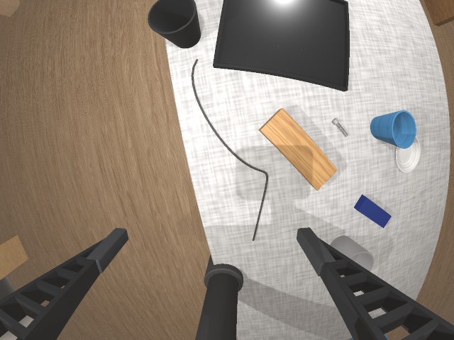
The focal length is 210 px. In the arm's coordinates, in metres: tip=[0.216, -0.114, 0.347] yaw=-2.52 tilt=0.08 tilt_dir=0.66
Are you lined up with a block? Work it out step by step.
Block: at (298, 148)
Spot straight below the gripper: (232, 160)
Error right in the image ≈ 0.112 m
Error up in the image ≈ 0.028 m
Image right, in the arm's axes = (cos(yaw), sin(yaw)) = (cos(-2.52), sin(-2.52)) = (-0.813, -0.582)
Image up, in the arm's axes = (-sin(yaw), cos(yaw)) = (0.582, -0.813)
Move = error right * image right + error up * image up = 0.112 * (-0.813, -0.582) + 0.028 * (0.582, -0.813) = (-0.075, -0.088) m
Goal = tip + move = (0.216, -0.114) + (-0.075, -0.088) = (0.141, -0.202) m
Distance to move = sqrt((-0.075)^2 + (-0.088)^2) = 0.116 m
Lined up (within 0.02 m)? 0.116 >= 0.02, so no
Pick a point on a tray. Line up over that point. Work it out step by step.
Tray: at (286, 40)
Spot straight below the gripper: (232, 160)
Error right in the image ≈ 0.105 m
Error up in the image ≈ 0.231 m
Image right, in the arm's axes = (cos(yaw), sin(yaw)) = (cos(-2.52), sin(-2.52)) = (-0.813, -0.582)
Image up, in the arm's axes = (-sin(yaw), cos(yaw)) = (0.582, -0.813)
Move = error right * image right + error up * image up = 0.105 * (-0.813, -0.582) + 0.231 * (0.582, -0.813) = (0.049, -0.249) m
Goal = tip + move = (0.216, -0.114) + (0.049, -0.249) = (0.265, -0.363) m
Distance to move = sqrt(0.049^2 + (-0.249)^2) = 0.254 m
Already lined up (within 0.02 m)? 0.254 >= 0.02, so no
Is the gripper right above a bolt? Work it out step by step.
Bolt: at (339, 126)
Spot straight below the gripper: (232, 160)
Error right in the image ≈ 0.202 m
Error up in the image ≈ 0.068 m
Image right, in the arm's axes = (cos(yaw), sin(yaw)) = (cos(-2.52), sin(-2.52)) = (-0.813, -0.582)
Image up, in the arm's axes = (-sin(yaw), cos(yaw)) = (0.582, -0.813)
Move = error right * image right + error up * image up = 0.202 * (-0.813, -0.582) + 0.068 * (0.582, -0.813) = (-0.125, -0.173) m
Goal = tip + move = (0.216, -0.114) + (-0.125, -0.173) = (0.091, -0.287) m
Distance to move = sqrt((-0.125)^2 + (-0.173)^2) = 0.213 m
Lined up (within 0.02 m)? 0.213 >= 0.02, so no
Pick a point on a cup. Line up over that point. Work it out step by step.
Cup: at (353, 249)
Spot straight below the gripper: (232, 160)
Error right in the image ≈ 0.236 m
Error up in the image ≈ -0.158 m
Image right, in the arm's axes = (cos(yaw), sin(yaw)) = (cos(-2.52), sin(-2.52)) = (-0.813, -0.582)
Image up, in the arm's axes = (-sin(yaw), cos(yaw)) = (0.582, -0.813)
Move = error right * image right + error up * image up = 0.236 * (-0.813, -0.582) + (-0.158) * (0.582, -0.813) = (-0.284, -0.009) m
Goal = tip + move = (0.216, -0.114) + (-0.284, -0.009) = (-0.068, -0.123) m
Distance to move = sqrt((-0.284)^2 + (-0.009)^2) = 0.284 m
Already lined up (within 0.02 m)? 0.284 >= 0.02, so no
